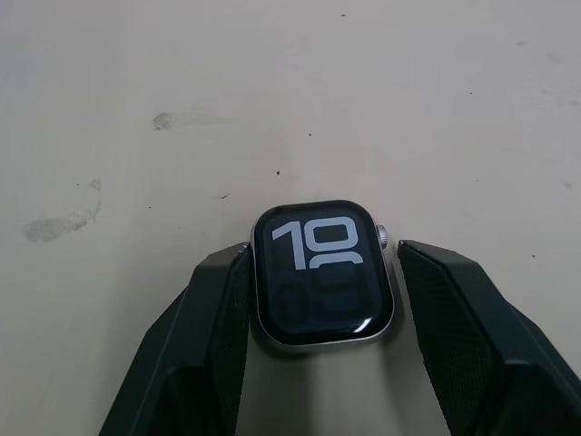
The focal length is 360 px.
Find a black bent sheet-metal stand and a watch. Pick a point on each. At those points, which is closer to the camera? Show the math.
Black bent sheet-metal stand: at (487, 335), depth ≈ 6.1 cm
Watch: at (323, 290), depth ≈ 8.9 cm
Depths: 6.1 < 8.9
Closer to the camera: black bent sheet-metal stand
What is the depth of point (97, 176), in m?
0.118
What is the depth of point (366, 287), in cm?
9.3
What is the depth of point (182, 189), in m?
0.117
